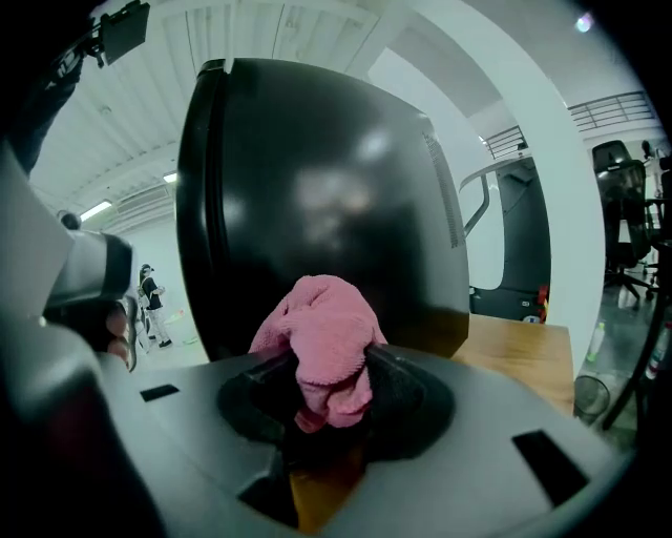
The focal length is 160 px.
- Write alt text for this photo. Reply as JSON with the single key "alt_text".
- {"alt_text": "Fisheye view of a gripper holding a pink cloth in front of a glossy black appliance-like box on a wooden surface"}
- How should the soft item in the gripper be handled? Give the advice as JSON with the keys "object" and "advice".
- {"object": "pink cloth", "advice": "Keep a firm grip on the bunched fabric, and keep loose folds from catching on nearby edges."}
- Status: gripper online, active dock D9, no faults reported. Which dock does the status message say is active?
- Dock D9
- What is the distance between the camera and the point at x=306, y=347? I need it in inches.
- 3 in.
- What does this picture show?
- A gripper holds a bunched pink cloth in front of a large shiny black box on a wooden surface, in a bright white room with office chairs off to the right.
